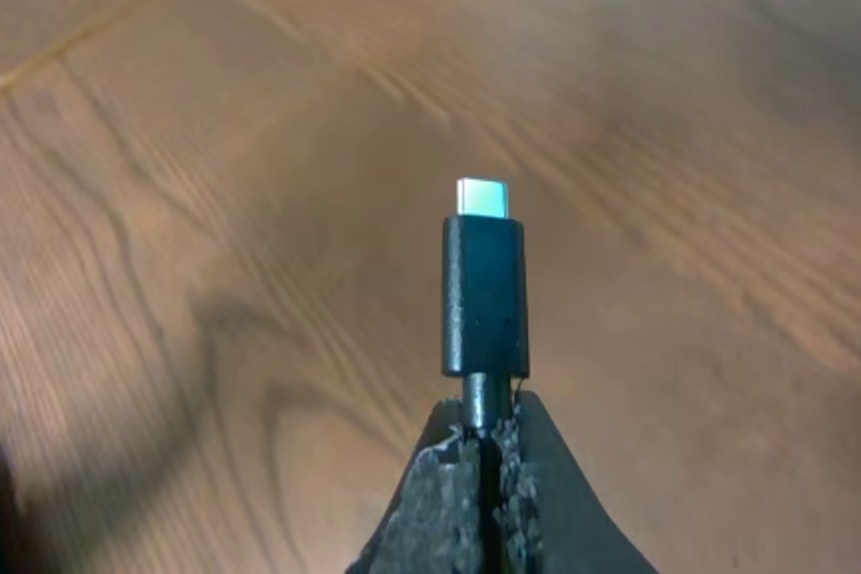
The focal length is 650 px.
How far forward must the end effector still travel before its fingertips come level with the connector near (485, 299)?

around 0.007 m

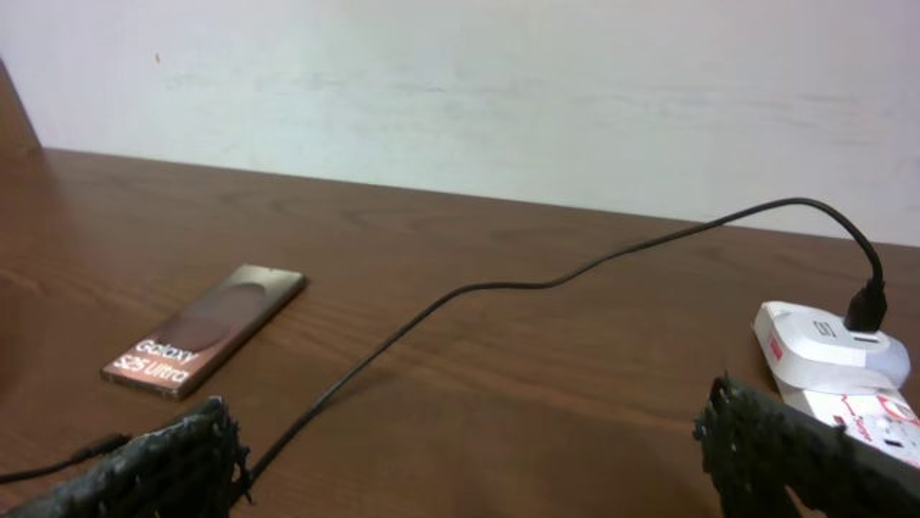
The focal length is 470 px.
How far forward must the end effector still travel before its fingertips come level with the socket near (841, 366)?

around 0.158 m

